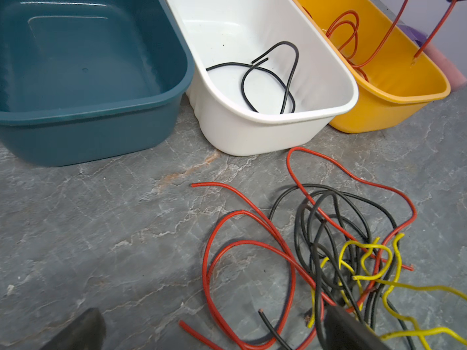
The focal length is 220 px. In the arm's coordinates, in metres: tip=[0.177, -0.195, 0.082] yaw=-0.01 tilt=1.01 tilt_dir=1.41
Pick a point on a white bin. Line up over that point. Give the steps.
White bin: pixel (230, 30)
Where the gripper would land: (183, 327)
Offset right in the image ≈ 0.050 m
Offset up in the image ≈ 0.360 m
Image right, in the arm's axes = (cos(yaw), sin(yaw)) = (cos(-0.01), sin(-0.01)) = (1.000, -0.010)
Image up, in the arm's axes = (-sin(yaw), cos(yaw)) = (0.010, 1.000)
Move = offset right × image right + offset up × image up = 0.050 × (1.000, -0.010) + 0.360 × (0.010, 1.000) = (0.054, 0.359) m
New position = tip + move = (0.177, -0.195) + (0.054, 0.359) = (0.231, 0.164) m
Distance to move = √(0.054² + 0.359²) = 0.363 m
Lined up already (within 0.02 m)? 0.363 ≥ 0.02, so no
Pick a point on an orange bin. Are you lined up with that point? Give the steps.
Orange bin: pixel (407, 83)
Where the gripper would land: (183, 327)
Offset right in the image ≈ 0.297 m
Offset up in the image ≈ 0.281 m
Image right, in the arm's axes = (cos(yaw), sin(yaw)) = (cos(-0.01), sin(-0.01)) = (1.000, -0.010)
Image up, in the arm's axes = (-sin(yaw), cos(yaw)) = (0.010, 1.000)
Move = offset right × image right + offset up × image up = 0.297 × (1.000, -0.010) + 0.281 × (0.010, 1.000) = (0.300, 0.278) m
New position = tip + move = (0.177, -0.195) + (0.300, 0.278) = (0.477, 0.083) m
Distance to move = √(0.300² + 0.278²) = 0.409 m
Lined up (within 0.02 m)? 0.409 ≥ 0.02, so no
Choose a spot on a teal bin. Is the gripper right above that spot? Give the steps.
Teal bin: pixel (71, 76)
Where the gripper would land: (183, 327)
Offset right in the image ≈ -0.125 m
Offset up in the image ≈ 0.211 m
Image right, in the arm's axes = (cos(yaw), sin(yaw)) = (cos(-0.01), sin(-0.01)) = (1.000, -0.010)
Image up, in the arm's axes = (-sin(yaw), cos(yaw)) = (0.010, 1.000)
Move = offset right × image right + offset up × image up = -0.125 × (1.000, -0.010) + 0.211 × (0.010, 1.000) = (-0.123, 0.212) m
New position = tip + move = (0.177, -0.195) + (-0.123, 0.212) = (0.054, 0.017) m
Distance to move = √((-0.123)² + 0.212²) = 0.245 m
Lined up (within 0.02 m)? 0.245 ≥ 0.02, so no
